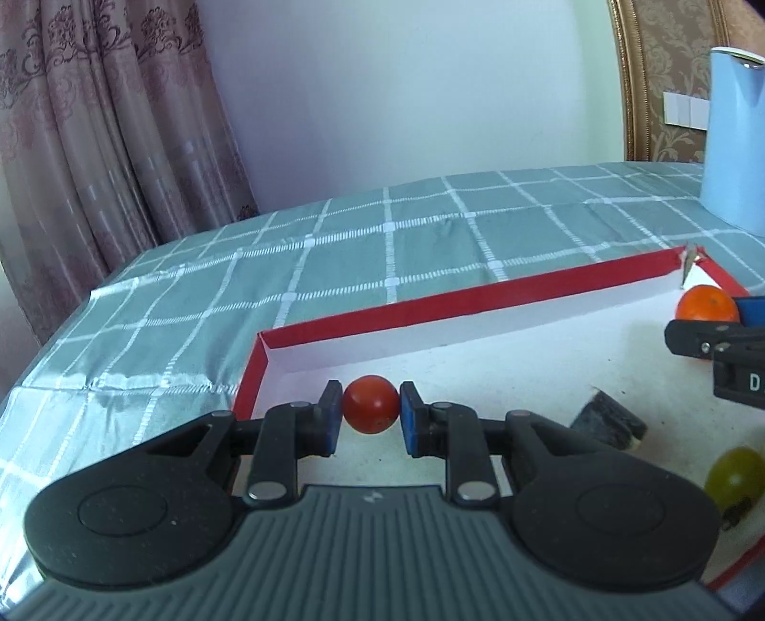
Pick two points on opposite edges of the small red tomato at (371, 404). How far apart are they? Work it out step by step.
Real size ≈ 2.4 cm
Opposite edges: (371, 375), (371, 434)
Apparent size = 434 - 375 = 59 px
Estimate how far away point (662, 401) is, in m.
0.140
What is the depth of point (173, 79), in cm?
82.9
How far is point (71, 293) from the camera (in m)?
0.634
